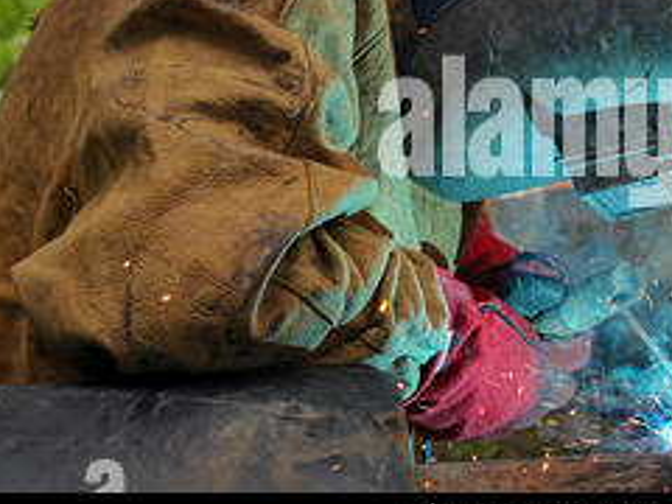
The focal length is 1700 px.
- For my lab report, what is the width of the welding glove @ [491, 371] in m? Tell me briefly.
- I'd estimate 0.15 m.
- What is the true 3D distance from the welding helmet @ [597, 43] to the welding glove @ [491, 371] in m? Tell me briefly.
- I'd say 0.27 m.
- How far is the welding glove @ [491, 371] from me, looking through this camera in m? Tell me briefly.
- That's 1.32 m.
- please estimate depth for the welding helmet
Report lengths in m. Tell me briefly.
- Estimated at 1.28 m.
